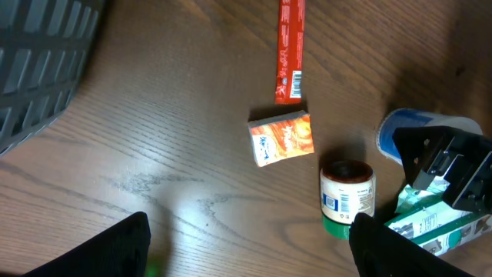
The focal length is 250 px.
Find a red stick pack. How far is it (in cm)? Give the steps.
Pixel: (290, 14)
Endpoints: (278, 51), (302, 52)
Size in pixels = √((302 - 278)² + (52 - 51)²) = 24 px
Real size ≈ 2.9 cm
Distance from the camera = focal length · real size / size in pixels = 250 · 2.9 / 24 = 30.2 cm
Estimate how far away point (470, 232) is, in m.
0.41
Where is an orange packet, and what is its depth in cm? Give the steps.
Pixel: (280, 133)
Endpoints: (253, 144), (311, 132)
Size in pixels = √((311 - 253)² + (144 - 132)²) = 59 px
Real size ≈ 7.1 cm
Distance from the camera = focal length · real size / size in pixels = 250 · 7.1 / 59 = 30.1 cm
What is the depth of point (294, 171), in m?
0.35
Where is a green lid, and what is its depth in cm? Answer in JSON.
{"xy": [337, 229], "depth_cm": 32.1}
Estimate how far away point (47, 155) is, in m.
0.29
